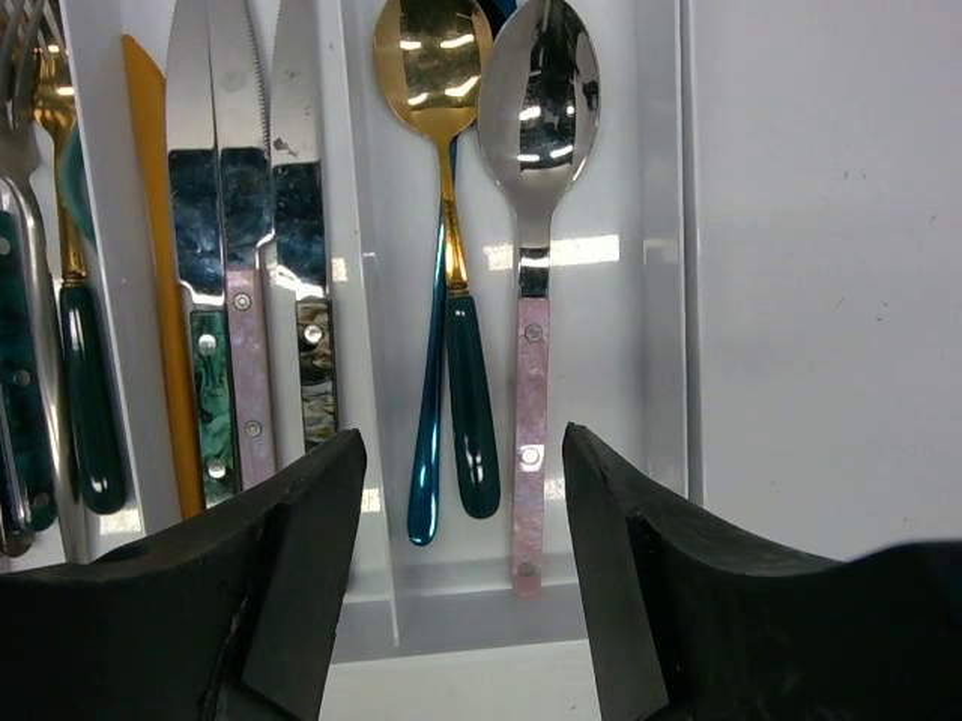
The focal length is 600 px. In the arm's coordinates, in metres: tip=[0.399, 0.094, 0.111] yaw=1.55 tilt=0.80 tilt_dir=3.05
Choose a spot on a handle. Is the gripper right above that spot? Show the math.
Handle: at (475, 449)
Going straight down, the gripper lands at: (456, 404)
Error right in the picture: about 0.007 m
Error up in the picture: about -0.017 m
Picture right, in the arm's axes = (cos(yaw), sin(yaw)) = (cos(1.55), sin(1.55)) = (0.021, 1.000)
Picture up, in the arm's axes = (-sin(yaw), cos(yaw)) = (-1.000, 0.021)
Move = error right * picture right + error up * picture up = 0.007 * (0.021, 1.000) + (-0.017) * (-1.000, 0.021) = (0.017, 0.007) m
New position = tip + move = (0.399, 0.094) + (0.017, 0.007) = (0.416, 0.101) m
Length of the move = sqrt(0.017^2 + 0.007^2) = 0.018 m
Lined up (within 0.02 m)? 0.018 < 0.02, so yes
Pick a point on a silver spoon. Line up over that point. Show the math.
Silver spoon: at (538, 86)
Going straight down, the gripper lands at: (456, 404)
Error right in the picture: about 0.029 m
Error up in the picture: about 0.107 m
Picture right, in the arm's axes = (cos(yaw), sin(yaw)) = (cos(1.55), sin(1.55)) = (0.021, 1.000)
Picture up, in the arm's axes = (-sin(yaw), cos(yaw)) = (-1.000, 0.021)
Move = error right * picture right + error up * picture up = 0.029 * (0.021, 1.000) + 0.107 * (-1.000, 0.021) = (-0.106, 0.031) m
New position = tip + move = (0.399, 0.094) + (-0.106, 0.031) = (0.293, 0.125) m
Length of the move = sqrt((-0.106)^2 + 0.031^2) = 0.110 m
Lined up before moving (within 0.02 m)? 0.110 >= 0.02, so no
